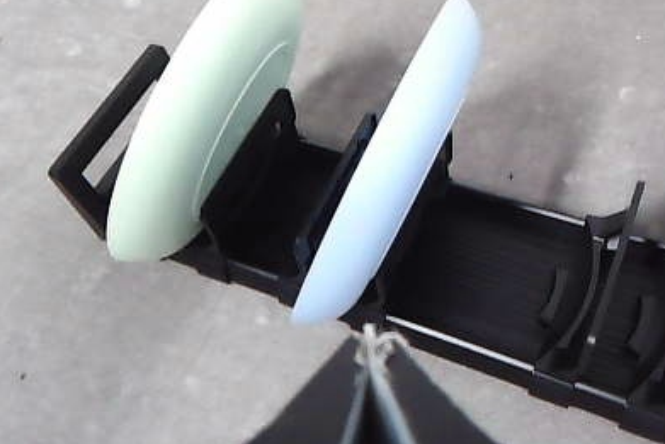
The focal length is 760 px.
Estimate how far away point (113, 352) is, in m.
0.481
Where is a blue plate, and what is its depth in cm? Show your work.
Location: (390, 182)
Endpoints: (313, 322), (474, 12)
Apparent size = sqrt((474 - 313)^2 + (322 - 12)^2) = 349 px
Actual size ≈ 15.8 cm
Distance from the camera = focal length * actual size / apparent size = 760 * 15.8 / 349 = 34.4 cm
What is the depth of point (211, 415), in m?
0.451
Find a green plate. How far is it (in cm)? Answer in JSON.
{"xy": [203, 106], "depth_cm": 37.3}
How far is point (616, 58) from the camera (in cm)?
55.9
